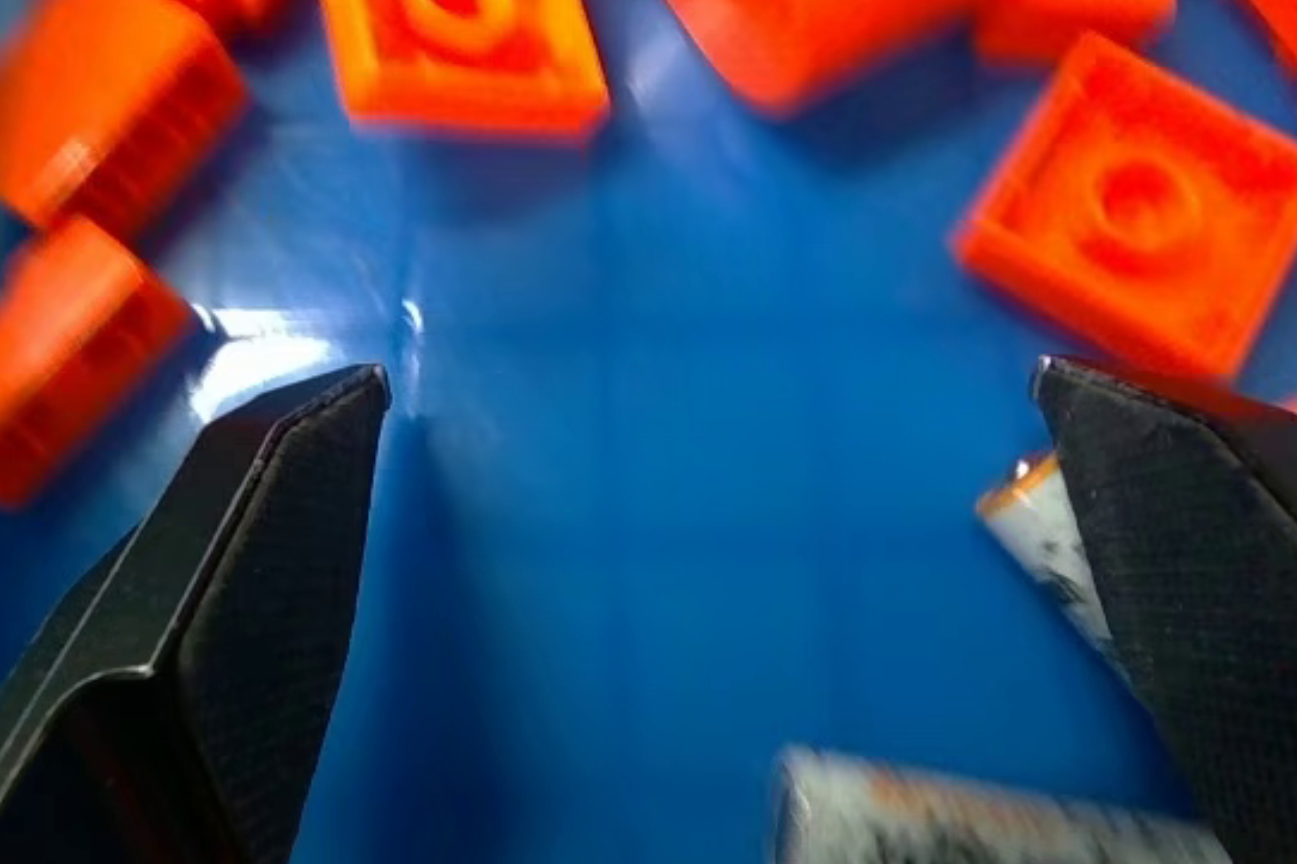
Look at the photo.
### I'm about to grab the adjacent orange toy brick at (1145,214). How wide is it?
roughly 33 millimeters

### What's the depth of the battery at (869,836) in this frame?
The depth is 86 millimeters.

